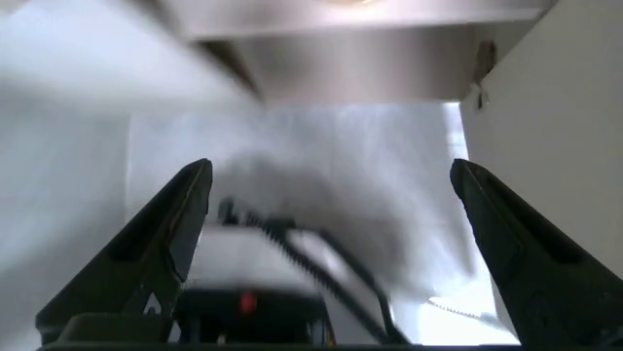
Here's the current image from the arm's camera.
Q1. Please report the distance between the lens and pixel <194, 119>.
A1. Approx. 82.5 centimeters.

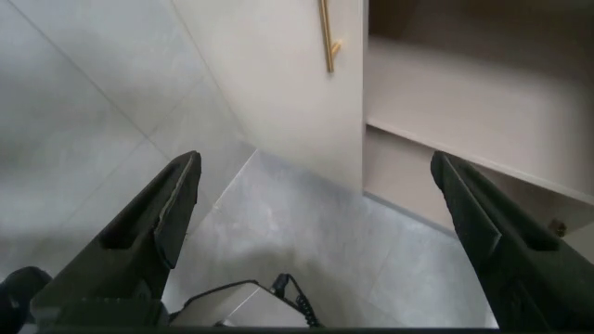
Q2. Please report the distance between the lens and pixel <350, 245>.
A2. Approx. 83.7 centimeters.

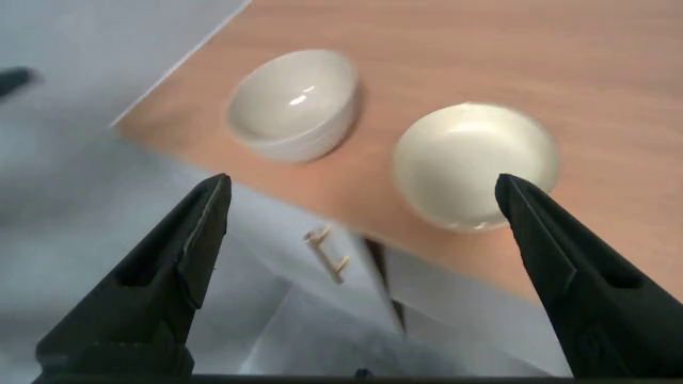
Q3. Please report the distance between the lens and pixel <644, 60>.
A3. Approx. 39.4 centimeters.

